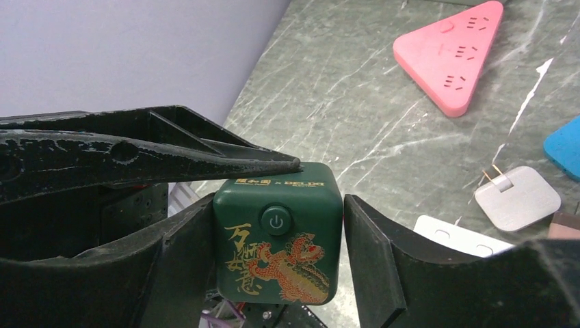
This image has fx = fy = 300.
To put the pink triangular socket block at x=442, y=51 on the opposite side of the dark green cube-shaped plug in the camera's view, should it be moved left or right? left
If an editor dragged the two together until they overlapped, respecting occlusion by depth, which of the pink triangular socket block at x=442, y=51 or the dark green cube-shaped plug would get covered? the pink triangular socket block
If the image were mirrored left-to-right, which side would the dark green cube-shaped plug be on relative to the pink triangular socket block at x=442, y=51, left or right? right
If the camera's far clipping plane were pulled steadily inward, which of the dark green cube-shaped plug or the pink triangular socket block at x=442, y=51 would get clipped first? the pink triangular socket block
